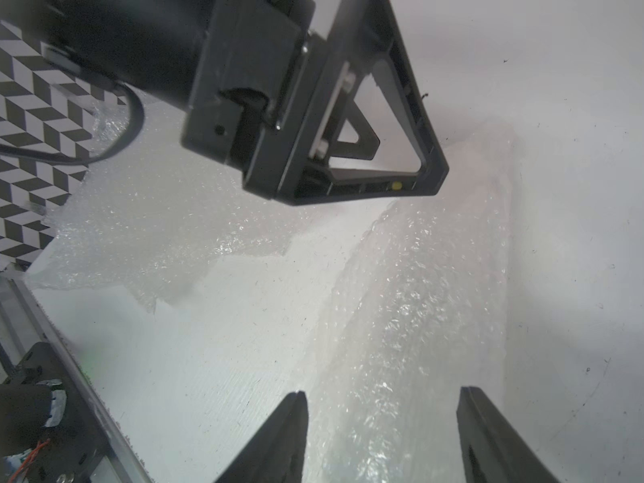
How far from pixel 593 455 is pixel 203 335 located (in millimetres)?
325

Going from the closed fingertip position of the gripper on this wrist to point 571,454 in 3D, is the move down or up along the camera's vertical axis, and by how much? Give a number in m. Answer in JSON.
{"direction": "down", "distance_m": 0.072}

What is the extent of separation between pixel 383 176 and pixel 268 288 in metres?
0.194

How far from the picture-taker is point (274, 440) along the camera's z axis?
69 mm

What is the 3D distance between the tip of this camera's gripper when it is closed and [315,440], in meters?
0.156

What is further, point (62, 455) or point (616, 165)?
point (62, 455)

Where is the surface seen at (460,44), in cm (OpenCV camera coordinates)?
(17.6, -23.3, 32.7)

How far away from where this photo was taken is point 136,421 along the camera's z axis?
0.283m

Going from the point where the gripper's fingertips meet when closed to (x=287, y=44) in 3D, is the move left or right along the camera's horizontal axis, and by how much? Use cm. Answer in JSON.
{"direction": "left", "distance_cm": 2.7}

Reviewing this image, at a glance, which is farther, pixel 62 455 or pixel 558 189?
pixel 62 455

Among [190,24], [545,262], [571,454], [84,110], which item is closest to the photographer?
[190,24]

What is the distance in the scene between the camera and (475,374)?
0.185 m

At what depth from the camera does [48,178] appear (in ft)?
1.613

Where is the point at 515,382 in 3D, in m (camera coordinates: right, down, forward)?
(0.138, 0.093, 0.174)

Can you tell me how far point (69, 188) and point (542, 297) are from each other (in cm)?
67.3

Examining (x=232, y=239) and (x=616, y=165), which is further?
(x=232, y=239)

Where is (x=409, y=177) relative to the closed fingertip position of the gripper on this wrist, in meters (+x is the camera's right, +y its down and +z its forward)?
(0.027, -0.083, 0.039)

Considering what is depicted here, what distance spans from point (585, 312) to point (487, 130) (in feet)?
0.574

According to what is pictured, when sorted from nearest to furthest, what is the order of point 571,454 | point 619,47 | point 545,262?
point 571,454 → point 545,262 → point 619,47

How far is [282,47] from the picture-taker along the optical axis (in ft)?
0.290

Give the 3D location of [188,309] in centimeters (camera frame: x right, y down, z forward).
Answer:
(-14.3, 7.0, 31.4)

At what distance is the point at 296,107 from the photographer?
0.094 metres

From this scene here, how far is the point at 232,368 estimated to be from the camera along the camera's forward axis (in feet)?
0.876

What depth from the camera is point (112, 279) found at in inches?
14.85

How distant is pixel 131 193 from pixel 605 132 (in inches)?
22.53

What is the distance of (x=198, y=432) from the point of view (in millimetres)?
254
